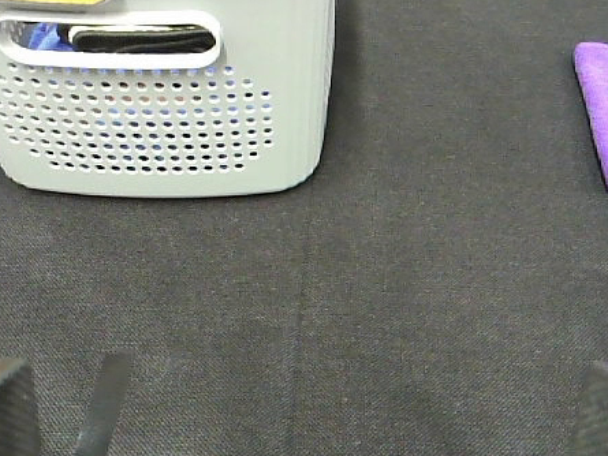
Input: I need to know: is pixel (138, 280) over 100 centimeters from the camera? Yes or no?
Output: no
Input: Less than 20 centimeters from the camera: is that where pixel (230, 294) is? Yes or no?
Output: no
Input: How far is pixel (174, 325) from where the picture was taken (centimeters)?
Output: That's 40.8 centimeters.
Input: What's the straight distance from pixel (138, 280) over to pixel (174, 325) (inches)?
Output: Somewhere around 1.7 inches.
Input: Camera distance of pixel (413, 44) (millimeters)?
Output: It's about 568 millimeters away.
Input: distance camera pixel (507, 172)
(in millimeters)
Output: 472 millimeters from the camera.
